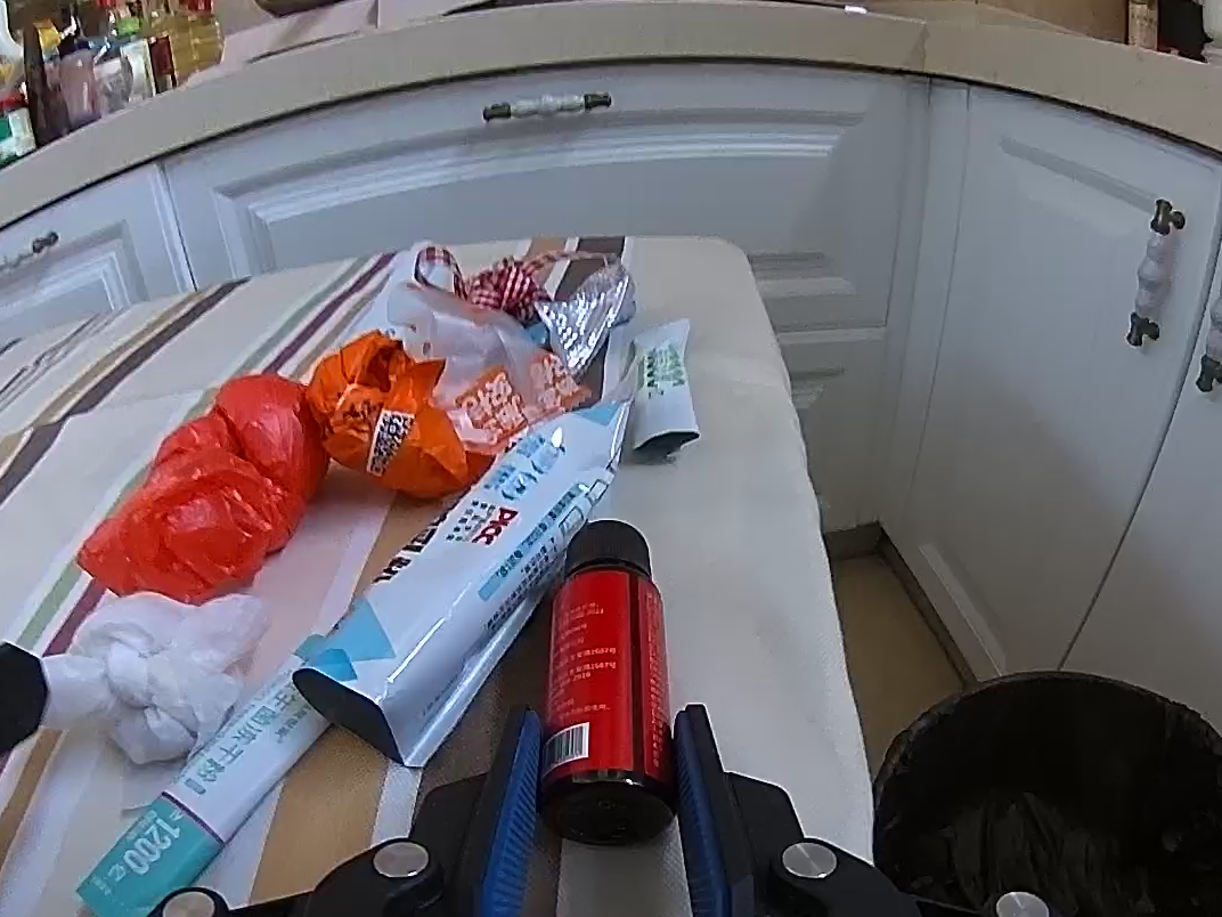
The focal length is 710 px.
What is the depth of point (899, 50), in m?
0.541
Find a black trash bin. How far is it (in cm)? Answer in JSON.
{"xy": [1092, 793], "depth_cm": 34.6}
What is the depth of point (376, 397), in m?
0.187
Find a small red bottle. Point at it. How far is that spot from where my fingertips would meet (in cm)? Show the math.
Where the fingertips would meet: pixel (615, 748), depth ≈ 12.9 cm
Small red bottle: pixel (604, 793), depth ≈ 10.9 cm
Forward = object depth − fingertip depth = 10.9 − 12.9 = -2.0 cm
Right of the fingertips ≈ -0.2 cm
Down from the fingertips ≈ 0.2 cm
Straight-line distance = √(forward² + right² + down²) = √((-2.0)² + (-0.2)² + 0.2²) = 2.0 cm
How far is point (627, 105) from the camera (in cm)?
57.4
